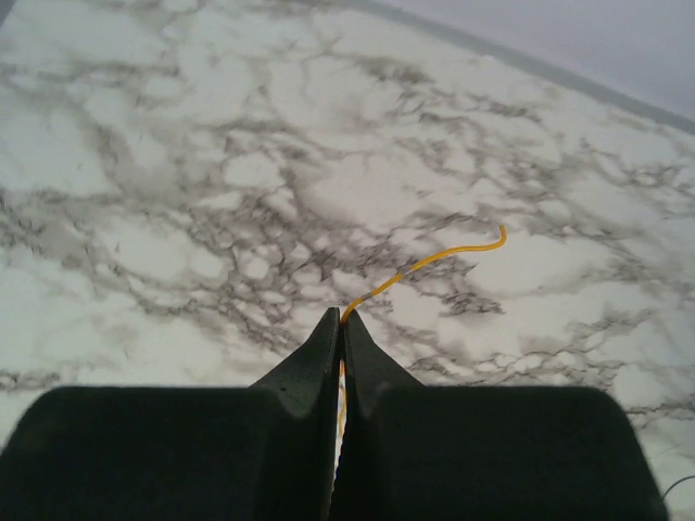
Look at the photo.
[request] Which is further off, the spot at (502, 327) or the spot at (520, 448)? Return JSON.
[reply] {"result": "spot at (502, 327)"}
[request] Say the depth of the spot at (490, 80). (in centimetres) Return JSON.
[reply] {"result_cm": 51.9}
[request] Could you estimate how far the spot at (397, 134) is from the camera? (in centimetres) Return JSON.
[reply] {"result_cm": 46.8}
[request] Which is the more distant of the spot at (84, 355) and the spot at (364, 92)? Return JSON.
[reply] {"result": "spot at (364, 92)"}
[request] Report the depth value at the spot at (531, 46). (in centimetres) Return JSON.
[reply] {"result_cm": 55.0}
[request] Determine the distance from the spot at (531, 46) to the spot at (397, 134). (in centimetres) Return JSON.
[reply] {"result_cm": 24.7}
